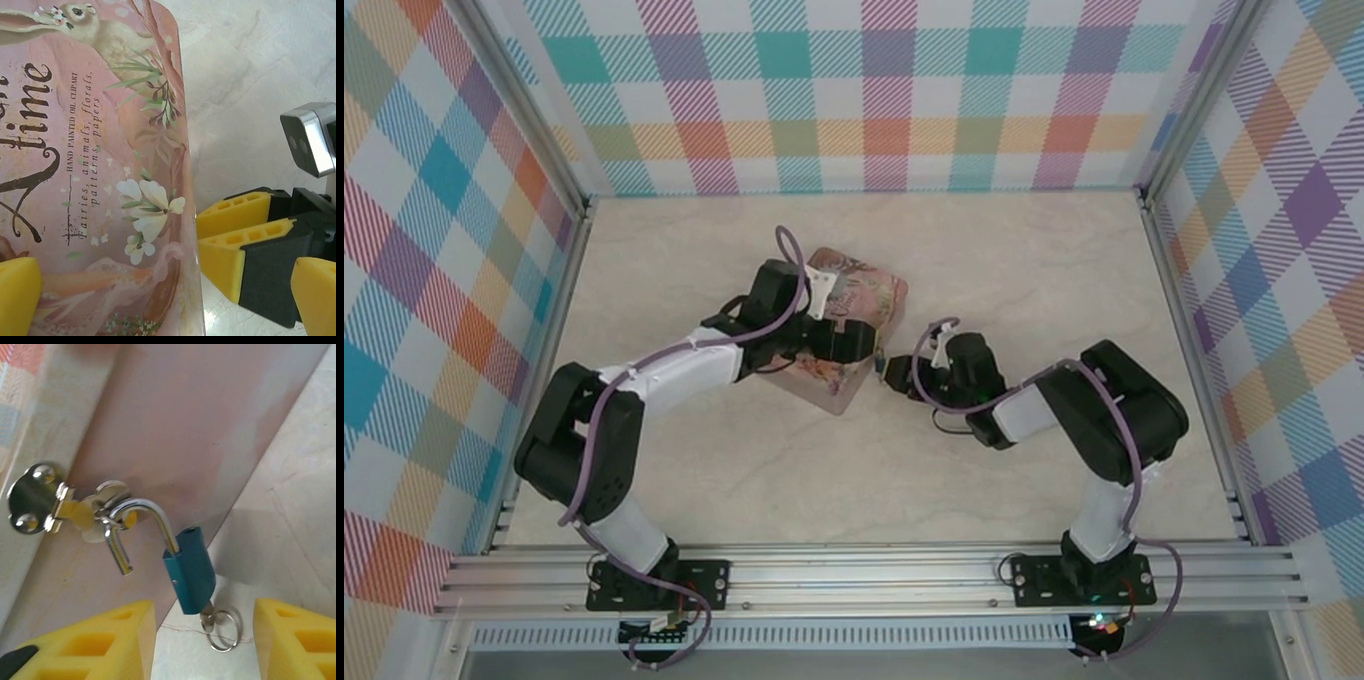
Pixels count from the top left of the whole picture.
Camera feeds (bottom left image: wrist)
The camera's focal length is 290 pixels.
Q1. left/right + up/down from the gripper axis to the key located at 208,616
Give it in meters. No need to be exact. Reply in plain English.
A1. Aiming the tool tip at the key located at 208,616 without moving forward requires 0.00 m to the right and 0.02 m down.

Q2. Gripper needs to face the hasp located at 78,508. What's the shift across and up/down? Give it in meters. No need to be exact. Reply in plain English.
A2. The alignment correction needed for the hasp located at 78,508 in the end effector's frame is 0.04 m to the left and 0.03 m up.

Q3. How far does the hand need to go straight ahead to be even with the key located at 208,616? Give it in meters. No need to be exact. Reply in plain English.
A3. The gripper's remaining advance to be level with the key located at 208,616 is 0.02 m.

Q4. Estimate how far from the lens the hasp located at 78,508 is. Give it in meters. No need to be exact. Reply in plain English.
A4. The distance between the lens and the hasp located at 78,508 is 0.09 m.

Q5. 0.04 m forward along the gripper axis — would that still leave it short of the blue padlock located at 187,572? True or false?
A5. False

